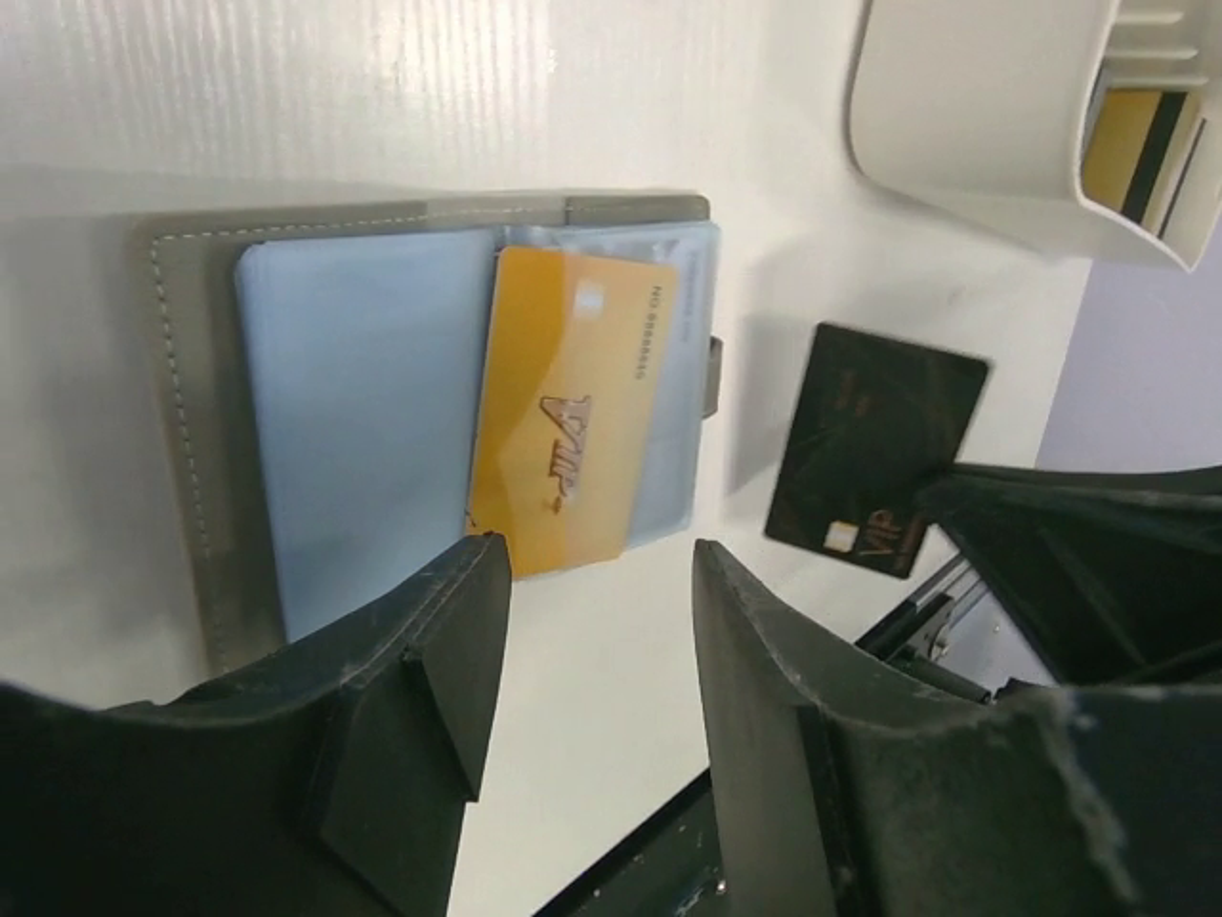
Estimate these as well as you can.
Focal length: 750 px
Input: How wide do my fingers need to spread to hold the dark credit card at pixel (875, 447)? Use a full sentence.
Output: The dark credit card at pixel (875, 447) is roughly 5.1 centimetres across.
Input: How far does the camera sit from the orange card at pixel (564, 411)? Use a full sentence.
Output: The orange card at pixel (564, 411) has a depth from the camera of 19.0 centimetres.
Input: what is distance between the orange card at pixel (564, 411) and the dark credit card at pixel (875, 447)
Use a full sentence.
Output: Measured point to point, the orange card at pixel (564, 411) and the dark credit card at pixel (875, 447) are 11.0 centimetres apart.
